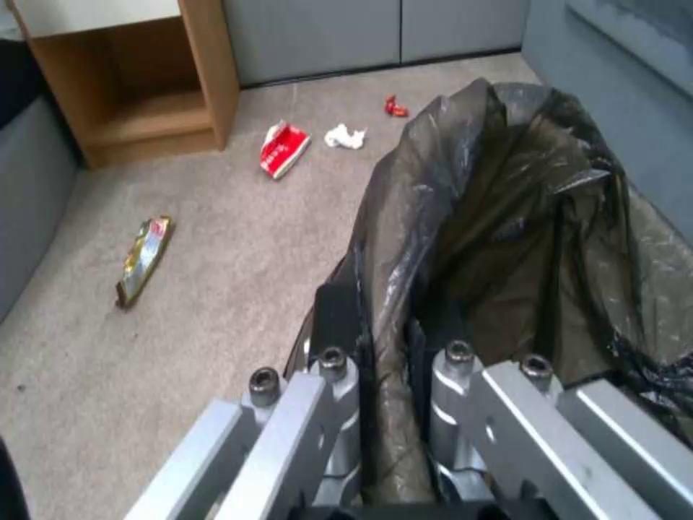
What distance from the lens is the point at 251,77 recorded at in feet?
4.11

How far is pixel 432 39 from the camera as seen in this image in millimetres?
1205

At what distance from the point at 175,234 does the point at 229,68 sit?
1.727 ft

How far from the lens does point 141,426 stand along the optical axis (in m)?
0.56

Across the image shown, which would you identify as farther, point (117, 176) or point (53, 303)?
point (117, 176)

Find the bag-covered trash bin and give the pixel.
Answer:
(520,202)

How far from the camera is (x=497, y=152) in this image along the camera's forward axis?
150mm

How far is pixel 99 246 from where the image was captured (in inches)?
32.74

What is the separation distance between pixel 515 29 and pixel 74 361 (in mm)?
1410

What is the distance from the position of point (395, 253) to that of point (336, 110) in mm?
1055

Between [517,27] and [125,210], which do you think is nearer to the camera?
[125,210]

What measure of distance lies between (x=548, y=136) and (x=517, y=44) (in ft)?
4.24

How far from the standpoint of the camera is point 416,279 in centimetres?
12.0

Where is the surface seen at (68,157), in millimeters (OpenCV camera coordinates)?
(-769, -219, 970)

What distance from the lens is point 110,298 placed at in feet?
2.40

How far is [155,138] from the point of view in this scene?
3.340 ft

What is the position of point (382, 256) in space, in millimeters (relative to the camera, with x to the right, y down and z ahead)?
(13, -2, 124)

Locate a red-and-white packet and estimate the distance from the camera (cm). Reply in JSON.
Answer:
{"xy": [284, 148], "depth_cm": 94.9}

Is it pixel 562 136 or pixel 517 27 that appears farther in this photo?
pixel 517 27
